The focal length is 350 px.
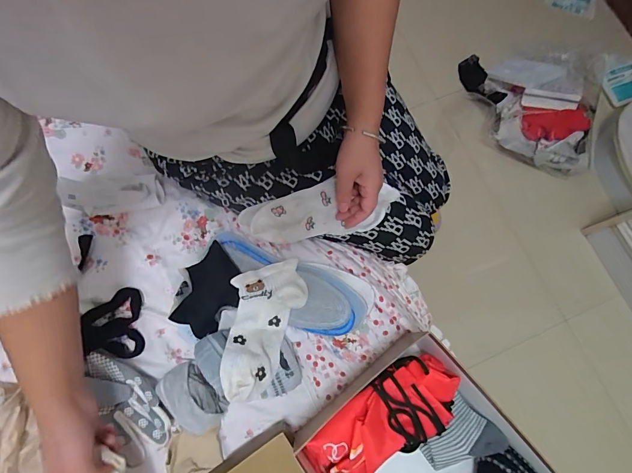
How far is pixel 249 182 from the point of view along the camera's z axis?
50.6cm

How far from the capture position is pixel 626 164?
106.0 cm

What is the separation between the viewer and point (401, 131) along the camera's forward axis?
59.0 centimetres

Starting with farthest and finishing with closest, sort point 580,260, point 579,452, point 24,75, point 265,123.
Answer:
point 580,260, point 579,452, point 265,123, point 24,75

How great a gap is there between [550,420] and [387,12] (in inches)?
47.80

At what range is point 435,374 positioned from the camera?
1.422 feet

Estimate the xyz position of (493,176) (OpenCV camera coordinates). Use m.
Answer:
(0.587, -0.200, 1.172)

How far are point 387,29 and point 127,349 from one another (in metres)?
0.529

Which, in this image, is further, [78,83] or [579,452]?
[579,452]

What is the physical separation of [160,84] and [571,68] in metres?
1.345

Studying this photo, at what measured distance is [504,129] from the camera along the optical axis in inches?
44.34

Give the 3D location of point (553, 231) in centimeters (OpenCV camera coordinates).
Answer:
(83.3, -1.8, 124.3)

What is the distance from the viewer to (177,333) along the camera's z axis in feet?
1.661

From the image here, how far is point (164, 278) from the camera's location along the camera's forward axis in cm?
52.1

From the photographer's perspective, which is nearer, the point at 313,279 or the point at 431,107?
the point at 313,279

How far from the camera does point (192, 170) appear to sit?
50.2 cm

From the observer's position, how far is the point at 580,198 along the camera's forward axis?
46.53 inches

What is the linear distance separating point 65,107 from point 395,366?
16.58 inches

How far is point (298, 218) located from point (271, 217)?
0.125ft

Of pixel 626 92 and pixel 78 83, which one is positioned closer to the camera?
pixel 78 83

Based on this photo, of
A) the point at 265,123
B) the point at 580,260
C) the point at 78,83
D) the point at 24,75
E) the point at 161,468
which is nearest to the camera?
the point at 24,75

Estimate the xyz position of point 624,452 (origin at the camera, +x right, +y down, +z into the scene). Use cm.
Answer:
(86.4, 60.6, 99.3)

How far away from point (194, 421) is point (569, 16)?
175.8 centimetres
